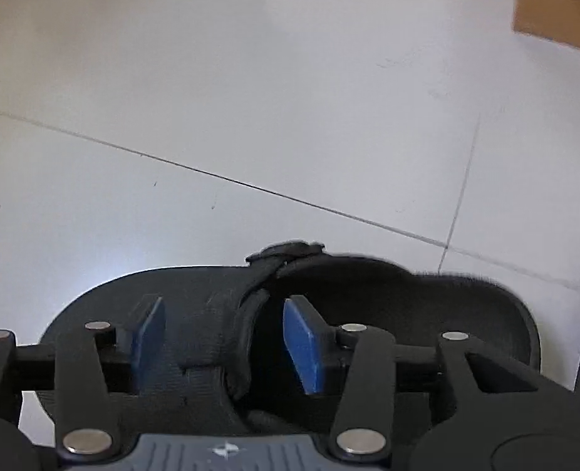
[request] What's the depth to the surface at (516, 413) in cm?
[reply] 6.5 cm
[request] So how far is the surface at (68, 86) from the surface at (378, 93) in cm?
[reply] 33.2 cm
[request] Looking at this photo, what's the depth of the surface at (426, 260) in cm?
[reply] 29.2 cm
